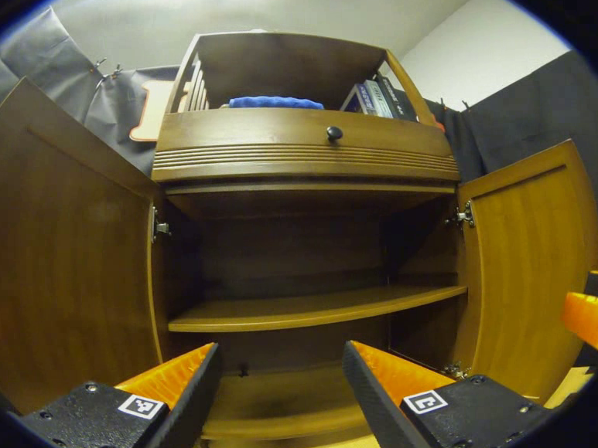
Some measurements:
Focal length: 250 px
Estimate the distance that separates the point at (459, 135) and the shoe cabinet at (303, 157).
108.6 centimetres
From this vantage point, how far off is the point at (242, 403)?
40.9 centimetres
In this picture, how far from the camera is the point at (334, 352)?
63.0 centimetres
